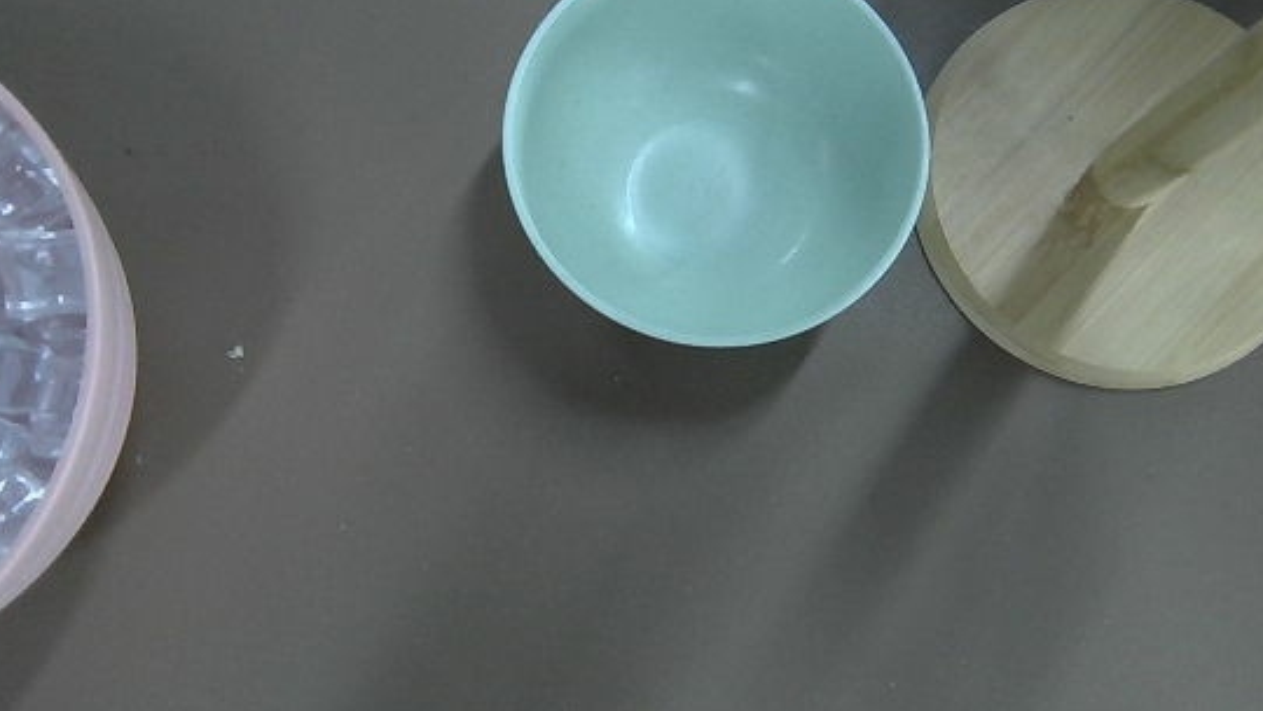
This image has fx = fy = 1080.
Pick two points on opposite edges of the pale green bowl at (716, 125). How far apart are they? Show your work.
True size ≈ 13.4 cm
Edges: (504, 143), (927, 143)
Size in pixels = 927 − 504 = 423 px
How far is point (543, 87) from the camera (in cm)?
35.4
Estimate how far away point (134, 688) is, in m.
0.362
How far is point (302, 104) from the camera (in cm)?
40.0
